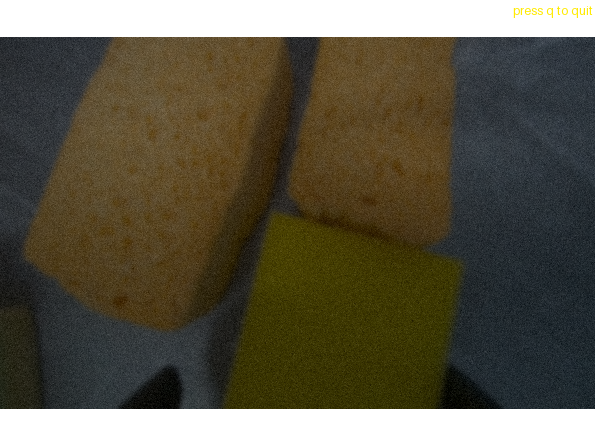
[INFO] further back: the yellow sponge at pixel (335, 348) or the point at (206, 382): point at (206, 382)
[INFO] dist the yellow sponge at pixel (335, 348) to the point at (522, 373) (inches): 3.4
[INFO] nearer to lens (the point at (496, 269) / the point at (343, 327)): point at (343, 327)
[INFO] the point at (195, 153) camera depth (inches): 3.7
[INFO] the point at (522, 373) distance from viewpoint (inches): 4.0
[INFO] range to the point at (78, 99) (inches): 5.5
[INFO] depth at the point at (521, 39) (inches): 4.9
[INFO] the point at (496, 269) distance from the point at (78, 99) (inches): 8.5
